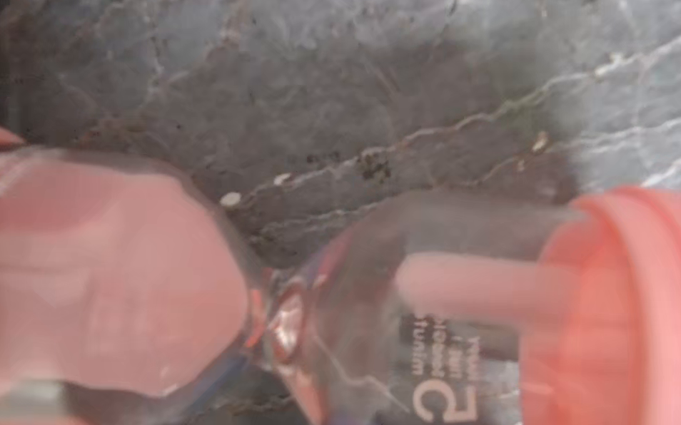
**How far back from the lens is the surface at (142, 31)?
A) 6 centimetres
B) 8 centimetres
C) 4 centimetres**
B

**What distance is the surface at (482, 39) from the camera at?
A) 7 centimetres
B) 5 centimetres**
A

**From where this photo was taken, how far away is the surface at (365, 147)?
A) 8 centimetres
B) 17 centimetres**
A

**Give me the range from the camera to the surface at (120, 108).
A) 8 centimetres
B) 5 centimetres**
A

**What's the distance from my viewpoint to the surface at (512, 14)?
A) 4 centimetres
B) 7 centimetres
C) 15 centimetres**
B

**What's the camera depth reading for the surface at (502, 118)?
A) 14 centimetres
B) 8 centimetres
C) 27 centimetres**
B

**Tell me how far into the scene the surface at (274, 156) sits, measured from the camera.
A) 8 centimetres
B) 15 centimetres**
A

